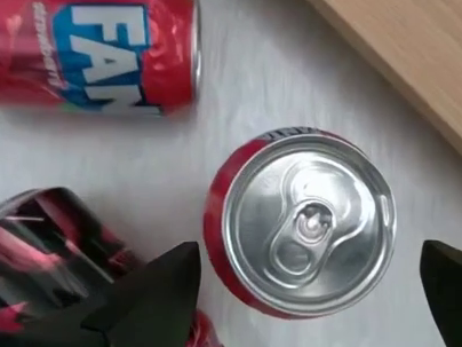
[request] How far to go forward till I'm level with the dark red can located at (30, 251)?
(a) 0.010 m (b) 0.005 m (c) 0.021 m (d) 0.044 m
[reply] d
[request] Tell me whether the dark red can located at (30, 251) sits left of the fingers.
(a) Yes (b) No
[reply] a
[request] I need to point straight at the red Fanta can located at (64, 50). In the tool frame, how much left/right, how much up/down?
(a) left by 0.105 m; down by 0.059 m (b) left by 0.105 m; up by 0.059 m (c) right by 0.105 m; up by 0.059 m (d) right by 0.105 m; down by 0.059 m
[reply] b
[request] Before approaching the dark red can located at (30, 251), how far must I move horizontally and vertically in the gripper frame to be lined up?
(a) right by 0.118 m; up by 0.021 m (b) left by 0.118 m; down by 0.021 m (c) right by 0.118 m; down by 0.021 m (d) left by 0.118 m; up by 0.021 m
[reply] b
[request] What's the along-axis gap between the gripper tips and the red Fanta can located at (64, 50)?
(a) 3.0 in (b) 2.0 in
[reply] a
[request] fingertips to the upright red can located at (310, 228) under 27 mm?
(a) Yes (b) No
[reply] a
